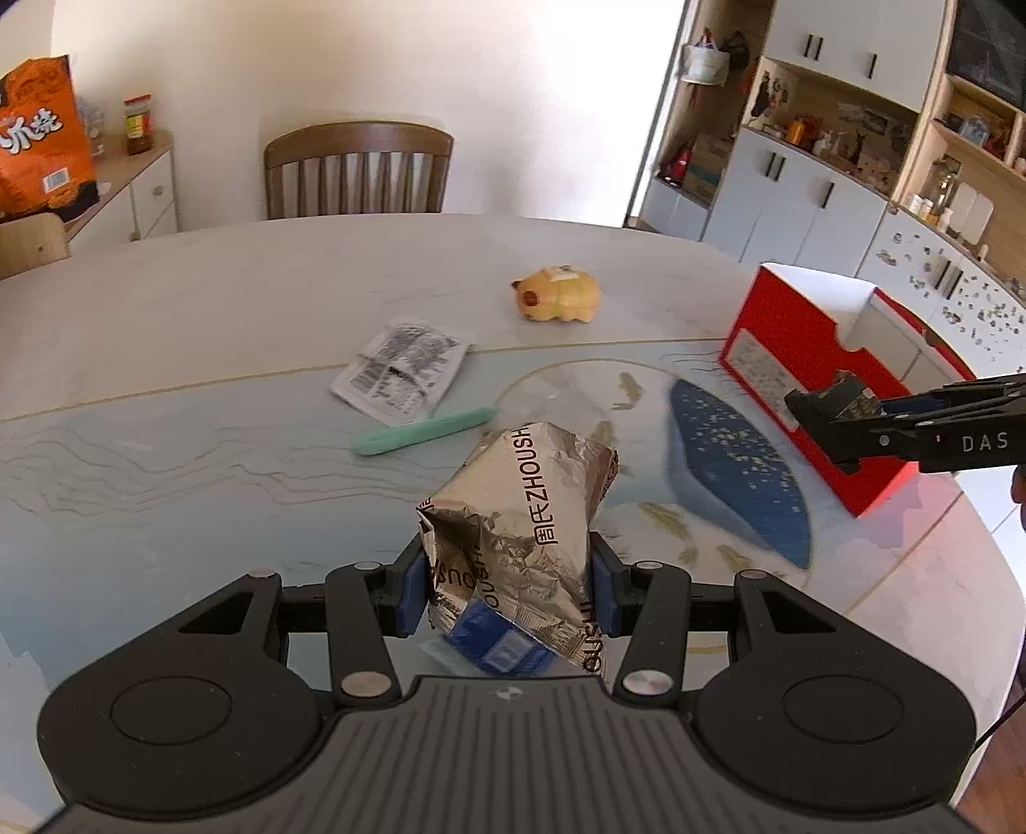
If a ripple spread out evenly in all directions from the camera, which object would it pass second, the crinkled printed wrapper or the yellow toy? Answer: the yellow toy
Consider two claims. First: the crinkled printed wrapper is farther from the lens than the yellow toy. Second: the yellow toy is farther from the lens than the crinkled printed wrapper. Which one is correct, the second claim or the first claim? Answer: the second claim
